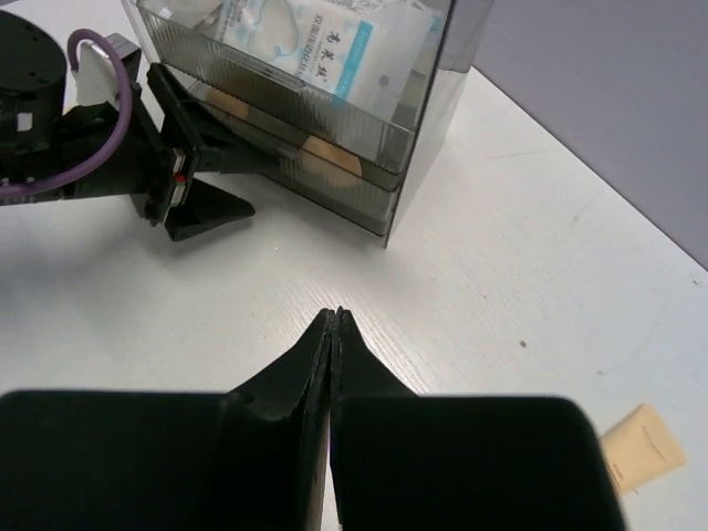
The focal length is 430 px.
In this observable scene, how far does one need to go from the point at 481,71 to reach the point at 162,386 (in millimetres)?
513

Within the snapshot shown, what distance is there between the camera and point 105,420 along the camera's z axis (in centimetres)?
3.2

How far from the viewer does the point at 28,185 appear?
276mm

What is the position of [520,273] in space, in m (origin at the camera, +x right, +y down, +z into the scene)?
(0.167, 0.002, 0.434)

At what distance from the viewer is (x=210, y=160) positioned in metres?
0.327

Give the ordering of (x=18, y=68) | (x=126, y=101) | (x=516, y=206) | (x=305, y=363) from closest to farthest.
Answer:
(x=305, y=363), (x=18, y=68), (x=126, y=101), (x=516, y=206)

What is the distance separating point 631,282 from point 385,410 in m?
0.493

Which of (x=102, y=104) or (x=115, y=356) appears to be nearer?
(x=102, y=104)

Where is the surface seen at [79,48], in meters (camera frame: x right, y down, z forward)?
(-0.219, -0.178, 0.340)

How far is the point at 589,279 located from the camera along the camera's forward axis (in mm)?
437

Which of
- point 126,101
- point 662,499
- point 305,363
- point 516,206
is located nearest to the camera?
point 305,363

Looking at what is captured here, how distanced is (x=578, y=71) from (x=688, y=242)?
0.702 ft

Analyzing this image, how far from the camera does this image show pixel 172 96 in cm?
32.3

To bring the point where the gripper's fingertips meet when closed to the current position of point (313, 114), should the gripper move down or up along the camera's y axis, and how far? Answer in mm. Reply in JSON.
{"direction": "up", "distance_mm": 139}

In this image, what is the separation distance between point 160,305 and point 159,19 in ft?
0.776

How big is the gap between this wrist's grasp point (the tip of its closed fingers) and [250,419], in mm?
109

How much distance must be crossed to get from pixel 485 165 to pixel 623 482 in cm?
33.0

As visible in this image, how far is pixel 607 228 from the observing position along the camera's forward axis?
464 mm

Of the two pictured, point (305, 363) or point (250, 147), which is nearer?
point (305, 363)

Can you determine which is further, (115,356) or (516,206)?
(516,206)

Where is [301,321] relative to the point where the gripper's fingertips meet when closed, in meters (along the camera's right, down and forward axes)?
(-0.042, 0.029, 0.250)

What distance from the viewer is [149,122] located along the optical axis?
0.319 meters

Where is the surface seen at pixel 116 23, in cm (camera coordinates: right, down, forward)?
(-30.0, -31.3, 54.0)

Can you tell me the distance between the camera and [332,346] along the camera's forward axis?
10.9 cm

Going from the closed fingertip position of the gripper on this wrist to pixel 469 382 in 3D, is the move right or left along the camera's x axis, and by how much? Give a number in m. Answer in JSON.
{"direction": "right", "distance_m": 0.109}

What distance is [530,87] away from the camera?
1.653 feet

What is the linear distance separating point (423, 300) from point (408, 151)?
0.496 ft
